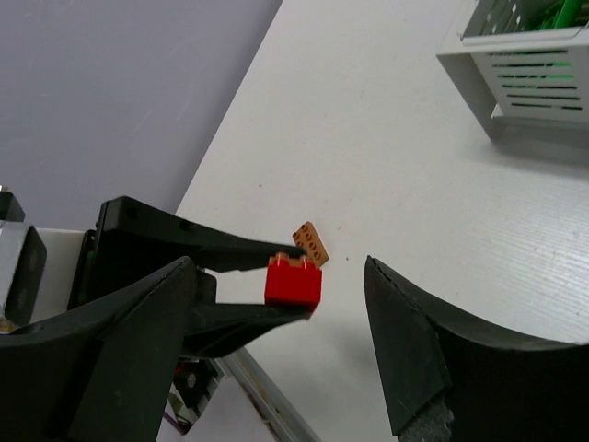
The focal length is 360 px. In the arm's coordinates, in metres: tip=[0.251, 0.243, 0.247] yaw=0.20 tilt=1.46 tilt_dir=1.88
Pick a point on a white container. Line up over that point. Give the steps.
White container: at (516, 77)
Spot straight below the gripper: (477, 352)
Offset right in the image: about 0.100 m
Offset up in the image: about 0.168 m
Image right, in the arm's axes = (cos(yaw), sin(yaw)) = (cos(0.20), sin(0.20)) = (0.980, 0.199)
Image up, in the arm's axes = (-sin(yaw), cos(yaw)) = (-0.199, 0.980)
Move = offset right * image right + offset up * image up = 0.100 * (0.980, 0.199) + 0.168 * (-0.199, 0.980) = (0.065, 0.185) m
Target = tip + move = (0.251, 0.243) + (0.065, 0.185) = (0.316, 0.428) m
Distance to move = sqrt(0.065^2 + 0.185^2) = 0.196 m
Already lined up (within 0.02 m)? 0.196 >= 0.02, so no
